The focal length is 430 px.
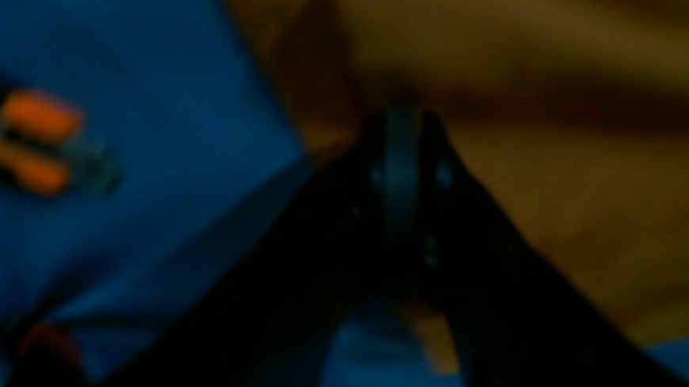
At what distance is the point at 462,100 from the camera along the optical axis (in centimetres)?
11.2

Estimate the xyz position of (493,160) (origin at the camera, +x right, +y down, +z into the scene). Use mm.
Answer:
(41, -9, 114)

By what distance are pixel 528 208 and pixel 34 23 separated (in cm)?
16.8

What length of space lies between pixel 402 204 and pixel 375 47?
4.8 cm

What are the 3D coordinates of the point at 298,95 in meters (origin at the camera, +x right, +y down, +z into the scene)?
(-0.013, -0.029, 0.129)

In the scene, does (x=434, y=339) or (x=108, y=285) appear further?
(x=108, y=285)

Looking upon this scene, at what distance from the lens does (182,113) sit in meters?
0.144

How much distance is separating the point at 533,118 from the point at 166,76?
4.39 inches

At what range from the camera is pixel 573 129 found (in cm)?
10.4

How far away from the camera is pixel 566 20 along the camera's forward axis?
97mm

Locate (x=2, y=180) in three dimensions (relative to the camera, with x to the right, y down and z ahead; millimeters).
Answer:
(-122, -5, 172)

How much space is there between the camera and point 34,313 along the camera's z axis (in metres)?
0.202

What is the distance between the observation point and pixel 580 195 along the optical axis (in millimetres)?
109

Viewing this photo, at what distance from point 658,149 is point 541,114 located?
0.030m

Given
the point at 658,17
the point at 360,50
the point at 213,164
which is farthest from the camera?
the point at 213,164

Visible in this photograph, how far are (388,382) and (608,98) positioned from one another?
0.383 feet

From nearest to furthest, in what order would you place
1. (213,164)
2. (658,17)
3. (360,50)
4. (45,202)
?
1. (658,17)
2. (360,50)
3. (213,164)
4. (45,202)

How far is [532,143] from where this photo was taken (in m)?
0.109

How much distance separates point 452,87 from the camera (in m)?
0.112

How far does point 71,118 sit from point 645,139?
17.5 centimetres

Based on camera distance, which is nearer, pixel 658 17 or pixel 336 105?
pixel 658 17

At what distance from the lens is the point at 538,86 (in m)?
0.104

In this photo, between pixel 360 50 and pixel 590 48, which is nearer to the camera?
pixel 590 48
